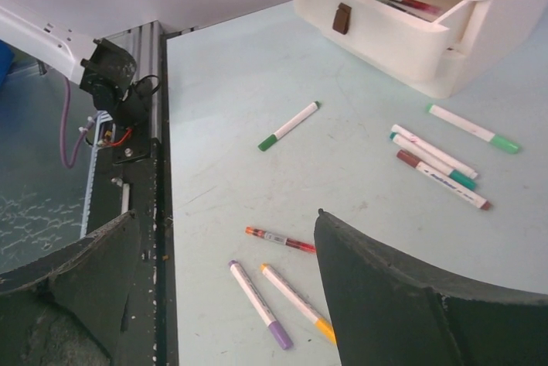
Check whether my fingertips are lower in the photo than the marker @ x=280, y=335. no
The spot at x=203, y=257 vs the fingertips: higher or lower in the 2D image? lower
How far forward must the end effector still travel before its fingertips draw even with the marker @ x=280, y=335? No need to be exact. 2 centimeters
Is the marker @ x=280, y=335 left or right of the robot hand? right
